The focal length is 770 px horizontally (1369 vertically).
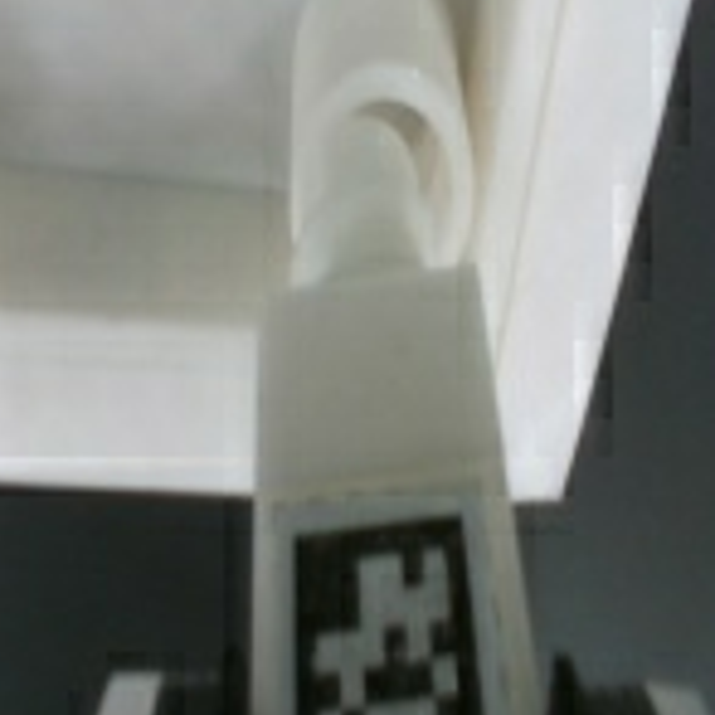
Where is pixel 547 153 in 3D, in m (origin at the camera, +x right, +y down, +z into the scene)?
(0.033, -0.020, 0.134)

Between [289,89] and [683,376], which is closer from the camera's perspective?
[289,89]

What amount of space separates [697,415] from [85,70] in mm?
159

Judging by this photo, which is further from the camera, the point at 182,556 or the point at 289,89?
the point at 182,556

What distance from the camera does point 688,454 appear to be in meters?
0.21

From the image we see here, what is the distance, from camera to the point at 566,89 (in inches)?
5.09

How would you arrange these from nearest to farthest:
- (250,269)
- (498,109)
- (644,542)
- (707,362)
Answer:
(498,109), (250,269), (707,362), (644,542)

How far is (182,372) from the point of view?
0.15m

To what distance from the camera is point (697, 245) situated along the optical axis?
0.597ft

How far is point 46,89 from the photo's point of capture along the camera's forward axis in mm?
153

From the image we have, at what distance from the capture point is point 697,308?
190mm

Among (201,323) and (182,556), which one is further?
(182,556)

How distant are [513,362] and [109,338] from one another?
3.11 inches

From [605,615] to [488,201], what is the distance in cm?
12.7

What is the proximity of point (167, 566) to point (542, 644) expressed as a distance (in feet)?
0.38

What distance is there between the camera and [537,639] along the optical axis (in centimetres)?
24.0

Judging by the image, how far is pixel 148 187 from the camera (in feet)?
0.53

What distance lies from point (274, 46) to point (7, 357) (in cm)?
6.2

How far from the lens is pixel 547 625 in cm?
23.7

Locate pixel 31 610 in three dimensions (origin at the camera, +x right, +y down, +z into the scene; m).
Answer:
(-0.093, 0.040, 0.221)

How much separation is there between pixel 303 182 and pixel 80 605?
134 mm

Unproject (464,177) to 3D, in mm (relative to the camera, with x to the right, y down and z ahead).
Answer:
(19, -18, 136)

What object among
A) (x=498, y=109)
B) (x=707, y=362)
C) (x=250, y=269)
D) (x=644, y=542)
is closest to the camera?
(x=498, y=109)
